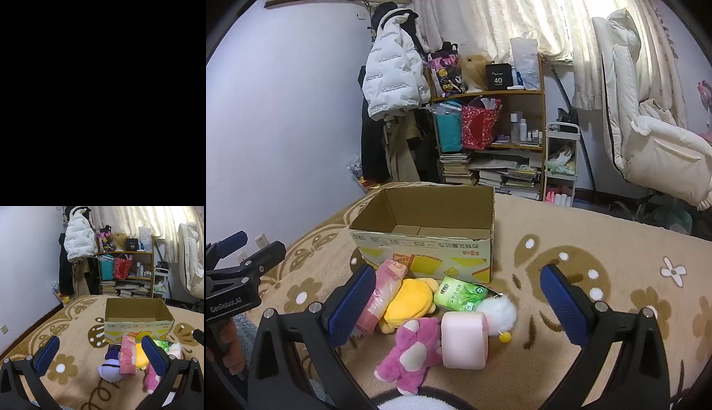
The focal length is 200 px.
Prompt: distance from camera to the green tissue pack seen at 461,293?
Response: 27.3 cm

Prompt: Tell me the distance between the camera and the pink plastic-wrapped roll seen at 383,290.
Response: 26.1 cm

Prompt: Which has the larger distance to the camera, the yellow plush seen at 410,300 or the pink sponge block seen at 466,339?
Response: The yellow plush

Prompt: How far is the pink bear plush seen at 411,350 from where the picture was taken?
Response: 18.9 cm

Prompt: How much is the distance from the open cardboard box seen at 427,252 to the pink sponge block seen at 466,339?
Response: 14.3 cm

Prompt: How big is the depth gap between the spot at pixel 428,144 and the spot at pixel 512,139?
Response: 24.6 cm

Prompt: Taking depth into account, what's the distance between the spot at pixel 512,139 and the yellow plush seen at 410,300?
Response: 109.5 cm

